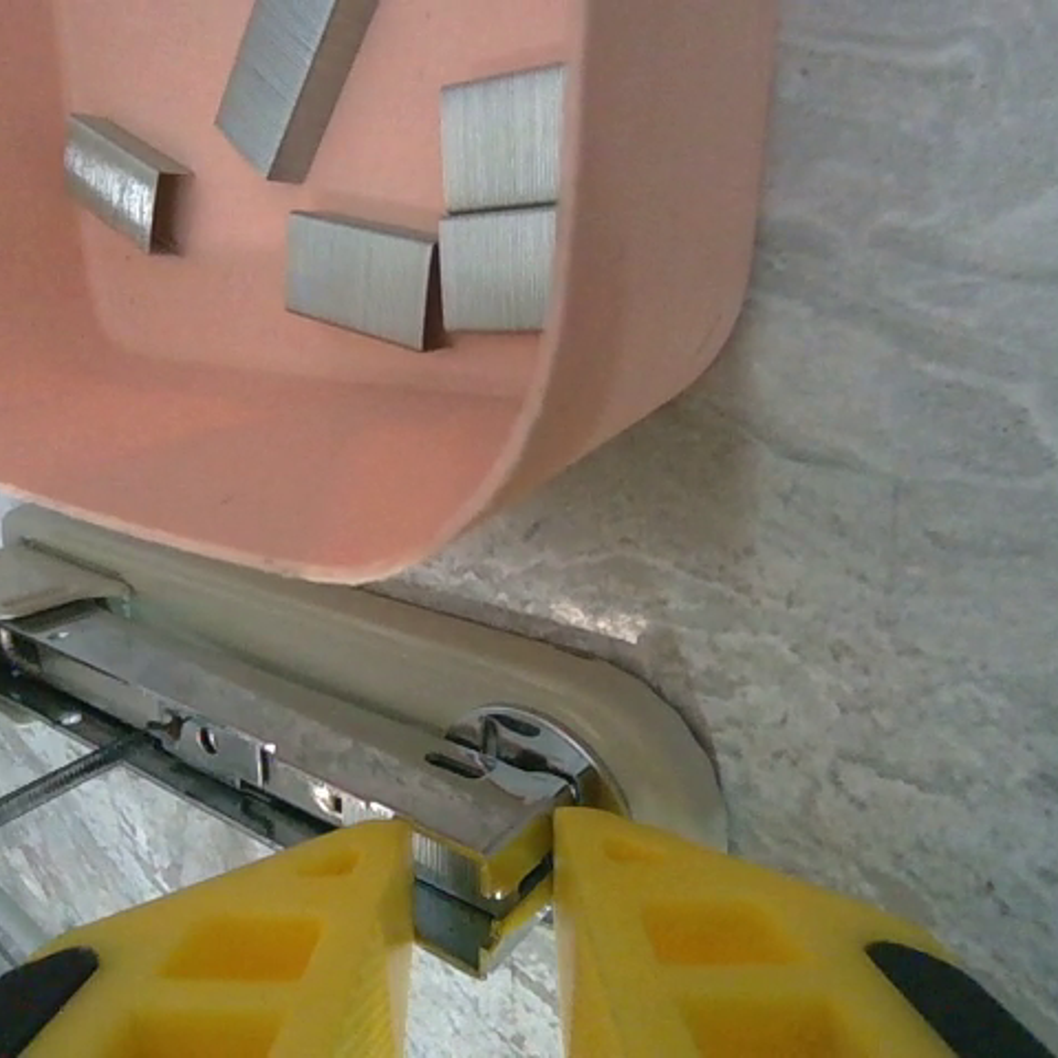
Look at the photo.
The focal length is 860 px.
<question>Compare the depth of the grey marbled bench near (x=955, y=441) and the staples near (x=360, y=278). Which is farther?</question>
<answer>staples</answer>
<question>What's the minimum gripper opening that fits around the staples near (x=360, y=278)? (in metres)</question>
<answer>0.012</answer>
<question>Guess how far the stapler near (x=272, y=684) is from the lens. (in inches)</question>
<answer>4.5</answer>
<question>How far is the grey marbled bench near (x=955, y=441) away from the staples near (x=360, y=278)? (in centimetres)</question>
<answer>6.6</answer>
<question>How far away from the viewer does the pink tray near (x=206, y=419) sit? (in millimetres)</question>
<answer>107</answer>
